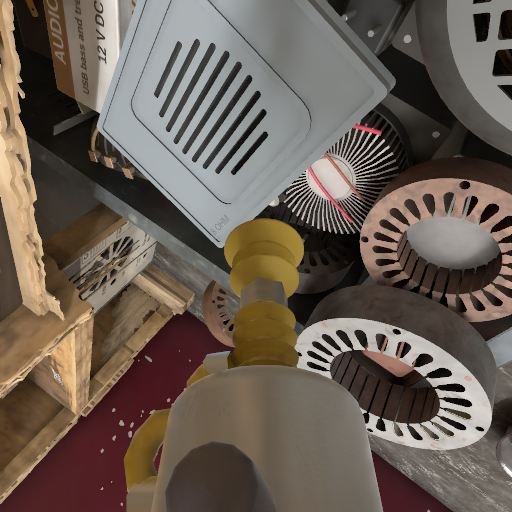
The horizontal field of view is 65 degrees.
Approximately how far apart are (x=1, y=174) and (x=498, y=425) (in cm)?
60.4

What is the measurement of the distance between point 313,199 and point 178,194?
103mm

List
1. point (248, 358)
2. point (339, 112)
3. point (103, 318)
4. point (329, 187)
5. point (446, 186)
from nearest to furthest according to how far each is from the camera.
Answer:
point (248, 358) → point (339, 112) → point (446, 186) → point (329, 187) → point (103, 318)

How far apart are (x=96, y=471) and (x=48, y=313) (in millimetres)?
366

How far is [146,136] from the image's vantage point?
9.81 inches

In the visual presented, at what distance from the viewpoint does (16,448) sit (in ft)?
1.68

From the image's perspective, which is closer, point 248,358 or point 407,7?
point 248,358

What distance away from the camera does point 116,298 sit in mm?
685

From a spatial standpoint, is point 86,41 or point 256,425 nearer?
point 256,425

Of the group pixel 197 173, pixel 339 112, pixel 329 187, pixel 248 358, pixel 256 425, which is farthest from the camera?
pixel 329 187

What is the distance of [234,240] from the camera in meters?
0.12

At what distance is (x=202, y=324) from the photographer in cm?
73.9

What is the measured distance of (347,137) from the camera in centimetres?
25.7

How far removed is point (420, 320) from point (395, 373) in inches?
3.88

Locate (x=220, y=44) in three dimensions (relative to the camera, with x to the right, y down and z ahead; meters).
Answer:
(-0.017, -0.099, 0.187)

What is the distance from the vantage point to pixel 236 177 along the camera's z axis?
9.16 inches

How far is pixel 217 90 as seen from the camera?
0.20 meters

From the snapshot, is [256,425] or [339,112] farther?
[339,112]

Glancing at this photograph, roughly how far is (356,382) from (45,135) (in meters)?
0.35

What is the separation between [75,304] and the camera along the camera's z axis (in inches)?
12.51

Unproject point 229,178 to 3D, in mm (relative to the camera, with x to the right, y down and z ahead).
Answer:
(-16, -46, 236)

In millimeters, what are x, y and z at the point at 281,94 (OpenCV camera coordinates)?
(12, -76, 187)

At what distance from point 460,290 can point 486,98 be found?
122mm
